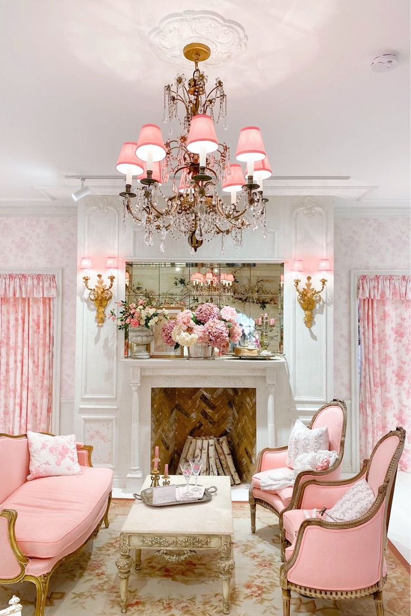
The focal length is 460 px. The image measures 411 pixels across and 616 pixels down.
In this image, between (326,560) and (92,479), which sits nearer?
(326,560)

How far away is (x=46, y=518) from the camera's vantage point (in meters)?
2.75

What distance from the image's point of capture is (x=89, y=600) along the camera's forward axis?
106 inches

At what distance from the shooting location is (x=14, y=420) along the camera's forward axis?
507 cm

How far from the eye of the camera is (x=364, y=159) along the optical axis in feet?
12.1

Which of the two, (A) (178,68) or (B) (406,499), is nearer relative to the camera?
(A) (178,68)

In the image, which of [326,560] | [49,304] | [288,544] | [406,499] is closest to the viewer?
[326,560]

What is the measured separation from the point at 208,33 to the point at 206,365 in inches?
118

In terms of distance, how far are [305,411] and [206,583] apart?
205cm

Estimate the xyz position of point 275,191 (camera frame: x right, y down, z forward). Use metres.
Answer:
(0.68, -1.14, 4.46)

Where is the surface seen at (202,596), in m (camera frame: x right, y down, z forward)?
(-0.02, 1.74, 2.74)

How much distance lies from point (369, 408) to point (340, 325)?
0.97 m

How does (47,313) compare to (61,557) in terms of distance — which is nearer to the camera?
(61,557)

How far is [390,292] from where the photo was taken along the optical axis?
5035 mm

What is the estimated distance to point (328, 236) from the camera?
459cm

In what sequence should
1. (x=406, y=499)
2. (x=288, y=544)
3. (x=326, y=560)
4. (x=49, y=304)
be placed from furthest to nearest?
(x=49, y=304) → (x=406, y=499) → (x=288, y=544) → (x=326, y=560)

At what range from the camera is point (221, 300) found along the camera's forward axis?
15.4 ft

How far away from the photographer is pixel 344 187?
14.3 feet

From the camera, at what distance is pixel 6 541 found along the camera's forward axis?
7.76ft

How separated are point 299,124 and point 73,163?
1.89 metres

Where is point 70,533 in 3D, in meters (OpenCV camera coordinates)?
(-0.78, 1.31, 2.64)

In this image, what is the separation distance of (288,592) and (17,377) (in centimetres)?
377

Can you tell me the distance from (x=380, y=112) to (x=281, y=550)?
9.70 feet
